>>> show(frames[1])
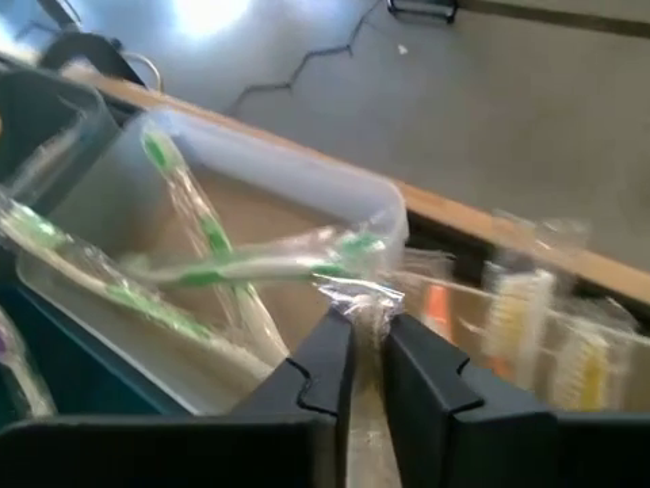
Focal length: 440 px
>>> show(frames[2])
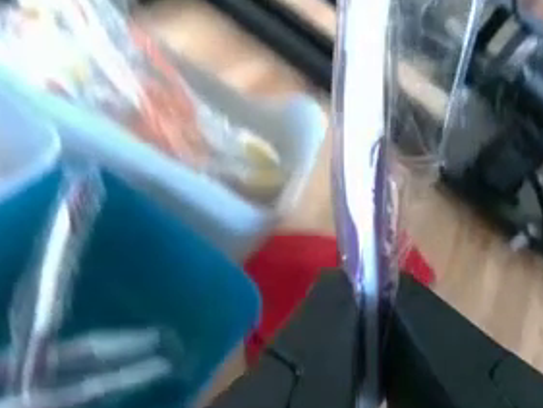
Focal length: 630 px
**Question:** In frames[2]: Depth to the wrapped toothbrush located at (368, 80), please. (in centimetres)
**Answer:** 8.6

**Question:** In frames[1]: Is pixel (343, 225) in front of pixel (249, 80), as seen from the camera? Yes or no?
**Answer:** Yes

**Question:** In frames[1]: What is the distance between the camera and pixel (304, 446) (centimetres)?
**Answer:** 3.4

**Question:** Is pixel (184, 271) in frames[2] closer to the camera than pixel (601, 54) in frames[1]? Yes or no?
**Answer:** Yes

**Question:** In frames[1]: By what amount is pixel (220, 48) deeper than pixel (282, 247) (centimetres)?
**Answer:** 167.0

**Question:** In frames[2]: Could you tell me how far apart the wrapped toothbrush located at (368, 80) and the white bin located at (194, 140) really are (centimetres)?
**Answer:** 31.1

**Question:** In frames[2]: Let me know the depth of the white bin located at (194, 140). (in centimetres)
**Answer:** 39.0

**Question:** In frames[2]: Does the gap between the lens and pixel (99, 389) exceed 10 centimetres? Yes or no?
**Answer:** Yes

